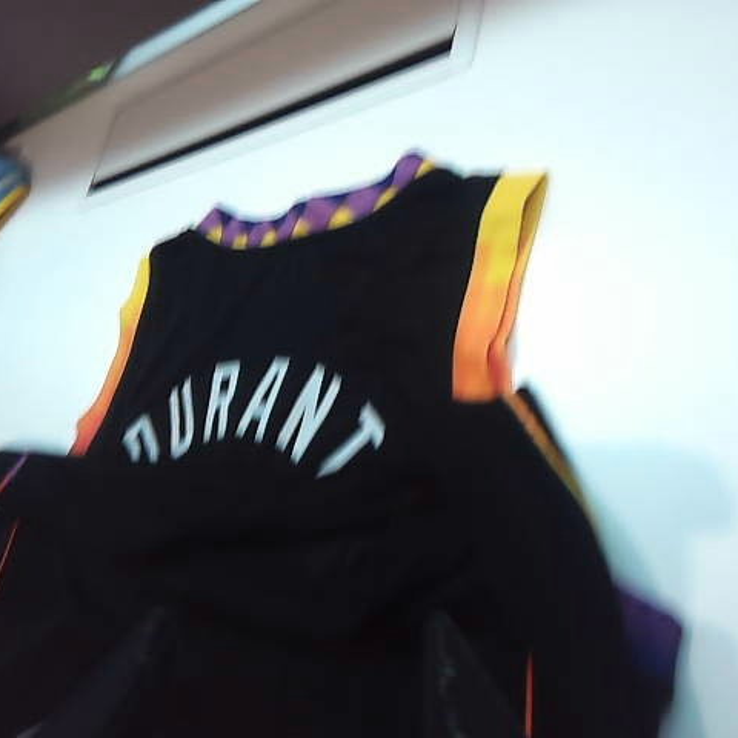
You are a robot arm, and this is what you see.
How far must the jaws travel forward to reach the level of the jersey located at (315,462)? 7.5 inches
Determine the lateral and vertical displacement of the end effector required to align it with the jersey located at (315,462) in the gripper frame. left 0.8 inches, down 4.9 inches
